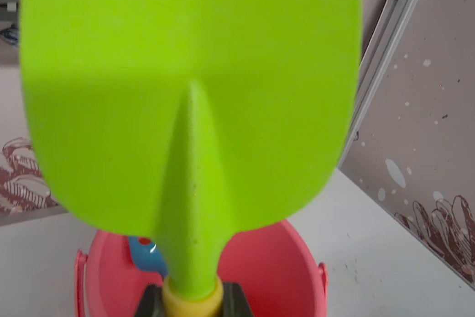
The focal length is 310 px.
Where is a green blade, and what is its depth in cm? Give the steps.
Location: (193, 17)
Edge pixels: (22, 77), (357, 77)
Size in the image = 357 - 22 = 335 px
True size ≈ 6.4 cm
Depth = focal length × true size / size in the image = 310 × 6.4 / 335 = 5.9 cm
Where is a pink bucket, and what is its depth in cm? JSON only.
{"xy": [269, 285], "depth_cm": 34.0}
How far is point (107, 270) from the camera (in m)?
0.271
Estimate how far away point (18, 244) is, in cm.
46.0
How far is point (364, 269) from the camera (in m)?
0.524
